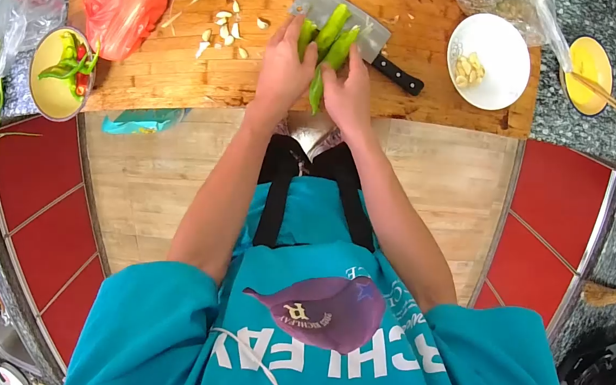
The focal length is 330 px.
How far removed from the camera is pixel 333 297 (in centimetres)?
32.4

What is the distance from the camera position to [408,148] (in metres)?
1.338

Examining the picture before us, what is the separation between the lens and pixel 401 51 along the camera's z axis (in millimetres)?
534

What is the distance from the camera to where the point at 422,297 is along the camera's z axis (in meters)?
0.369

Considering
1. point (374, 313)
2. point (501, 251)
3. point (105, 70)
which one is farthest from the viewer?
point (501, 251)

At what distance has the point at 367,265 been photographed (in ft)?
1.286

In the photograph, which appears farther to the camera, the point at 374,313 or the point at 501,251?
the point at 501,251

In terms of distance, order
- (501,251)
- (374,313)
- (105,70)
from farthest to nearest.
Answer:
1. (501,251)
2. (105,70)
3. (374,313)

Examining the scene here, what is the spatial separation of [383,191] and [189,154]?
1203 mm

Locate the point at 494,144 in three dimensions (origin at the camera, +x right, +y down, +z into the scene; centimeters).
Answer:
(81.7, -21.8, 128.3)

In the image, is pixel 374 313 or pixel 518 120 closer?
pixel 374 313

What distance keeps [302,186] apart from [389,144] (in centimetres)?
91.7

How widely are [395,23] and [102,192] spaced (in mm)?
1499

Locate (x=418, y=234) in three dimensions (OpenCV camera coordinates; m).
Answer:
(0.138, 0.052, 0.396)

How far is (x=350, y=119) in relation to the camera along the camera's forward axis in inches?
16.65

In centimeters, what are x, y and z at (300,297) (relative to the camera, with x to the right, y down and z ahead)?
(-0.7, 10.5, 32.1)

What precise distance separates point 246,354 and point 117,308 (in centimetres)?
13.9

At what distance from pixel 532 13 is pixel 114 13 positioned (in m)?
0.723

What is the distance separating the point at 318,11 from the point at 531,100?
457 mm

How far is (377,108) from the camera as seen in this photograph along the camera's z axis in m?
0.572

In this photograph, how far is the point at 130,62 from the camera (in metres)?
0.539

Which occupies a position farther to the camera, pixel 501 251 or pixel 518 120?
pixel 501 251

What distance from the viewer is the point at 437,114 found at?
58.0 centimetres
